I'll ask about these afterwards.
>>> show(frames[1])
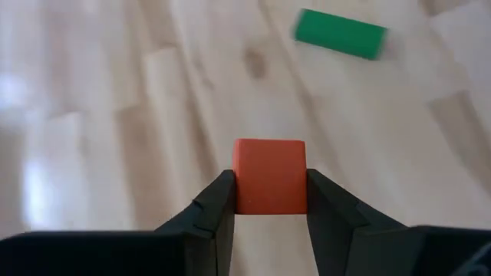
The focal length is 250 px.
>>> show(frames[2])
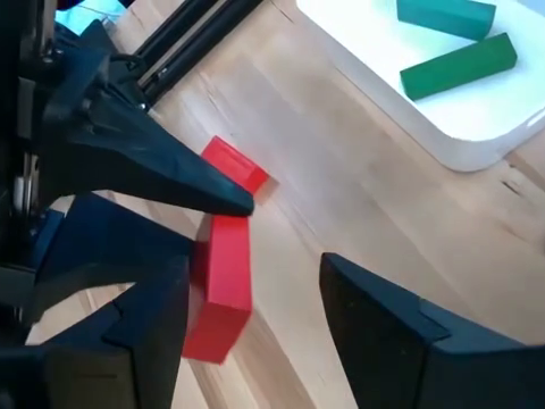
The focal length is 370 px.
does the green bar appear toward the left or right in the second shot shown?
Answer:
right
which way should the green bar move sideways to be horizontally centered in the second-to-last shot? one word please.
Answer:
left
